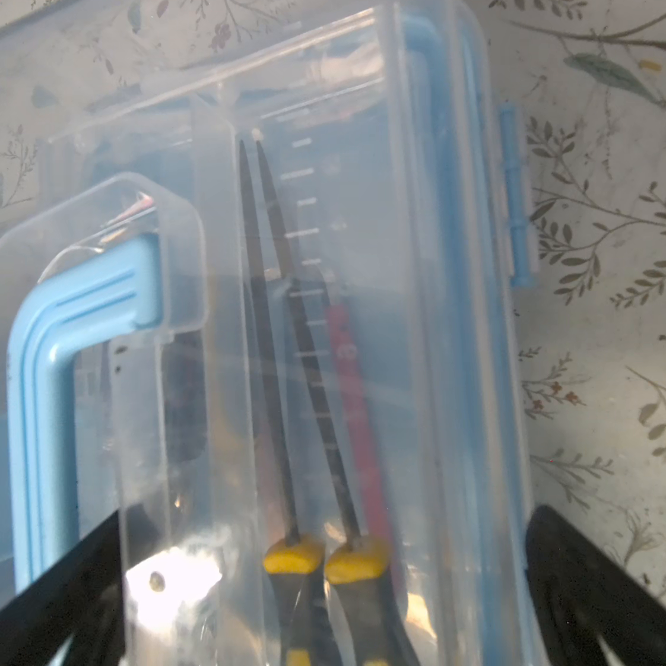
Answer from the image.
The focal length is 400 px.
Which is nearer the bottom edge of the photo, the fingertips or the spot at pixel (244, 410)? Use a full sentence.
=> The fingertips are closer to the bottom edge than the spot at pixel (244, 410).
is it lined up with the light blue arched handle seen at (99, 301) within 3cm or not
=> No
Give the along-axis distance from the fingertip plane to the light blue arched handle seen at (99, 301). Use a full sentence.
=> The axial distance from the jaws to the light blue arched handle seen at (99, 301) is 0.020m.
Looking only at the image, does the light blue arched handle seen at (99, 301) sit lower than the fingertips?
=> No.
